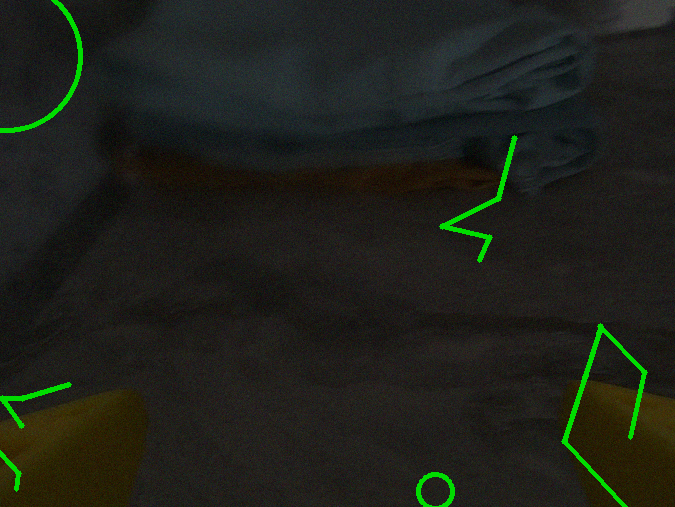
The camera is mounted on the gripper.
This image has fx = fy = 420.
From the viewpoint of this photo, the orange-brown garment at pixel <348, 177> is 32.4 centimeters away.
